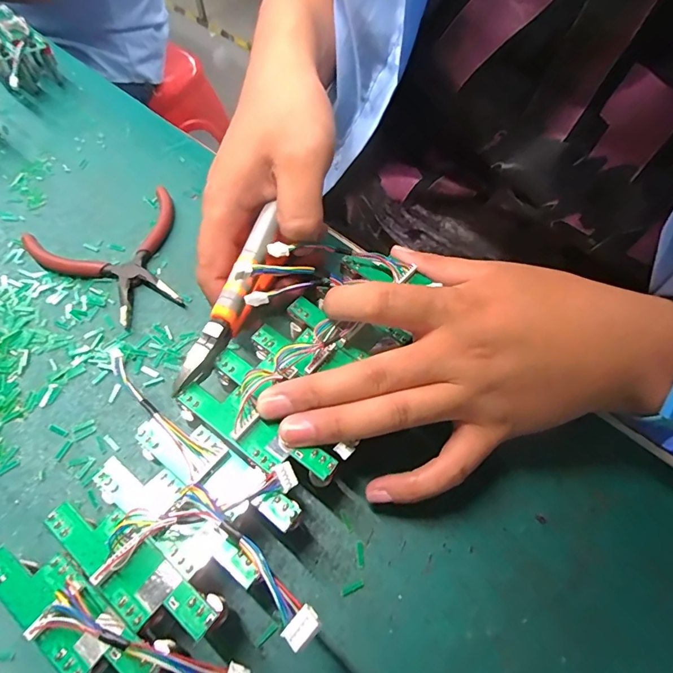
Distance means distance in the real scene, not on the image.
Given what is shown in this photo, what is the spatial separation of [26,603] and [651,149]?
316 millimetres

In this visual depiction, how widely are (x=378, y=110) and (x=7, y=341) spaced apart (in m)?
0.272

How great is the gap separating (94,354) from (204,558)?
157mm

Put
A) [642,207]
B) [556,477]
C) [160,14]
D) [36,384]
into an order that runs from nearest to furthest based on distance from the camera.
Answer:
[642,207]
[556,477]
[36,384]
[160,14]

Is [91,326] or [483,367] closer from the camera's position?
[483,367]

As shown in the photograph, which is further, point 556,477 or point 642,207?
point 556,477

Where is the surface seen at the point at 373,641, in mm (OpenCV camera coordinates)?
(17, 139, 203)

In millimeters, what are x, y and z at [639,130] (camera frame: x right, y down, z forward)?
(130, -88, 191)

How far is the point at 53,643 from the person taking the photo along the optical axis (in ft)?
0.545

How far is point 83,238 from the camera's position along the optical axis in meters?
0.330

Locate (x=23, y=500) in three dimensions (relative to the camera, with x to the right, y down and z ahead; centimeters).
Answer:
(-16.2, 8.5, 23.2)

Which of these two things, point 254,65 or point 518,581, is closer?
point 518,581

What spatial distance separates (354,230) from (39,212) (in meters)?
0.243

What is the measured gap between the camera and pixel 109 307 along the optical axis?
29.7 centimetres

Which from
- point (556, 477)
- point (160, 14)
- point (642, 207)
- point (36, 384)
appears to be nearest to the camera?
point (642, 207)

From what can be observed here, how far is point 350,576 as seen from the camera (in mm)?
216

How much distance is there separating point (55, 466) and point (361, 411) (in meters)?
0.172

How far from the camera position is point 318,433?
203 millimetres

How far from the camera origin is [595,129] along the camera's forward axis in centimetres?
20.1

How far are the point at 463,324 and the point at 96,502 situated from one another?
20.7 cm

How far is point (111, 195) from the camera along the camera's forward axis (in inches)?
14.13

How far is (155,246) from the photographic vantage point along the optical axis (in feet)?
1.061

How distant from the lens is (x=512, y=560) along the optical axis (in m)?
0.223
